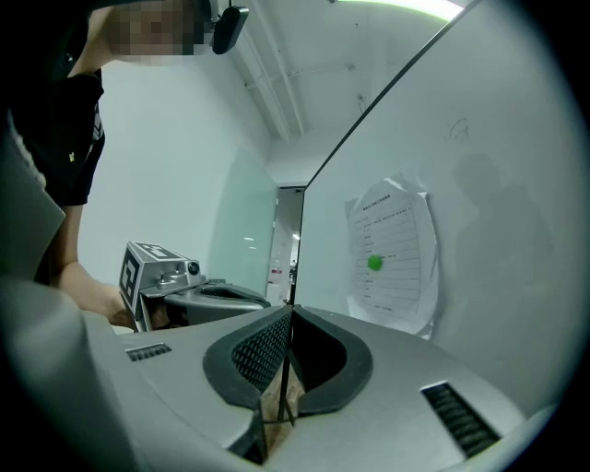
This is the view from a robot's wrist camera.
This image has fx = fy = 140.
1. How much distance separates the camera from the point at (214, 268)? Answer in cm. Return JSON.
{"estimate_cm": 113.0}
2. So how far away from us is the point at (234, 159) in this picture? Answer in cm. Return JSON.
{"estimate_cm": 135.4}
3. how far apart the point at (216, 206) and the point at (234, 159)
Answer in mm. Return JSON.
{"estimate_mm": 581}
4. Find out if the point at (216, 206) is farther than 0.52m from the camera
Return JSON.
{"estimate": true}
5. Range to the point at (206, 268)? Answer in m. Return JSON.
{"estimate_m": 1.096}
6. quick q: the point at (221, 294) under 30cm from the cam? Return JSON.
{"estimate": true}
